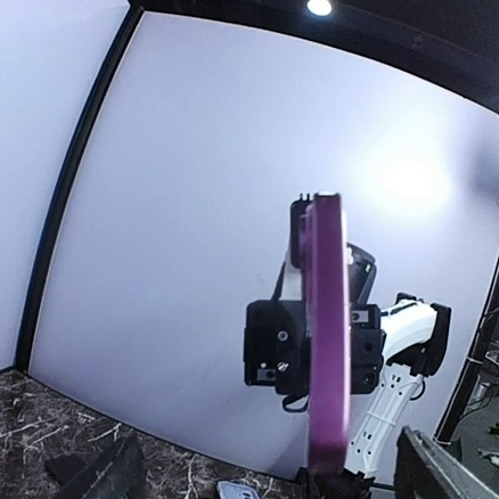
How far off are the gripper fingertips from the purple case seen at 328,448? I estimate 2.8 centimeters.
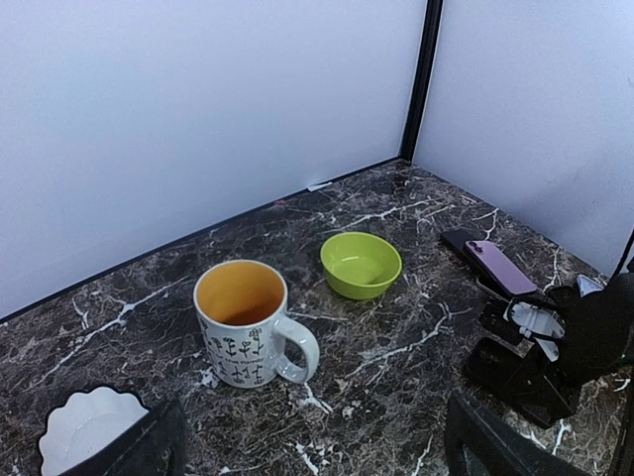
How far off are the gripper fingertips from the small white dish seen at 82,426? I estimate 33.1 centimeters.
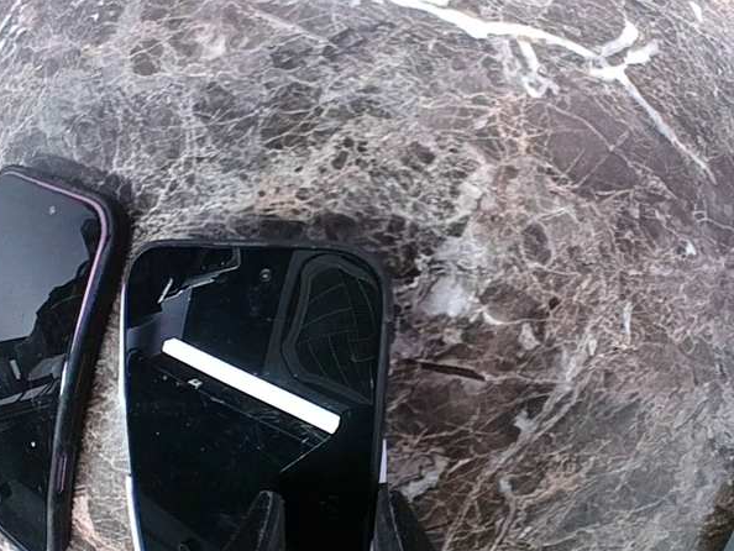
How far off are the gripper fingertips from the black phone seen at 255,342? I estimate 4.5 centimeters.
